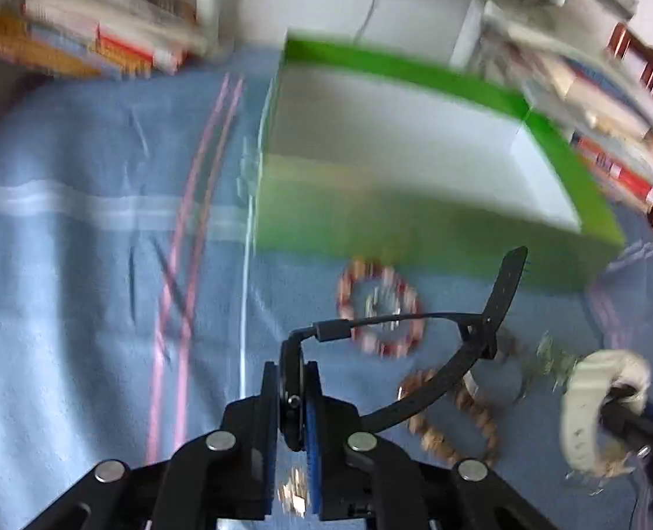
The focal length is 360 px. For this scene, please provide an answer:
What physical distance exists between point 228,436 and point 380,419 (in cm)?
5.9

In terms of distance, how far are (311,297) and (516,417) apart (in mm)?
153

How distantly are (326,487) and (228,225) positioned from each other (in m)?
0.194

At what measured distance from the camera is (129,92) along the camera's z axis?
0.976ft

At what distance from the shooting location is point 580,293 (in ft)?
0.879

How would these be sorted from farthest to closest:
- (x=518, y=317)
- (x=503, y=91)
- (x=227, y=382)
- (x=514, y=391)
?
(x=503, y=91) > (x=518, y=317) > (x=514, y=391) > (x=227, y=382)

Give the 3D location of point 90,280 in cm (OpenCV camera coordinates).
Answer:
(-14.2, 0.8, 18.4)

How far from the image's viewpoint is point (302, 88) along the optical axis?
314 millimetres

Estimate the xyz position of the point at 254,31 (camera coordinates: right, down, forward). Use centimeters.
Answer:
(-9.5, -34.3, 43.6)

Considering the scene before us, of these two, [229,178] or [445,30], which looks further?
[445,30]

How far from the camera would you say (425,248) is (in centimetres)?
21.3

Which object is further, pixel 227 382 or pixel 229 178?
pixel 229 178

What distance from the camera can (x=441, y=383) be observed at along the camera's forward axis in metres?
0.120

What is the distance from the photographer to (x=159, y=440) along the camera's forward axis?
0.146 meters

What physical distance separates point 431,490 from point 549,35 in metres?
0.352

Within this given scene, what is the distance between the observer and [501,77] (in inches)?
15.89

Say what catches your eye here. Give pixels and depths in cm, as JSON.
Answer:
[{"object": "blue cloth", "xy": [54, 318], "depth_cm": 16.3}, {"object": "green box", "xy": [439, 236], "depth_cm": 20.4}, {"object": "black watch", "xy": [295, 400], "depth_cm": 10.1}]

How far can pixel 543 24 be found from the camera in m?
0.243
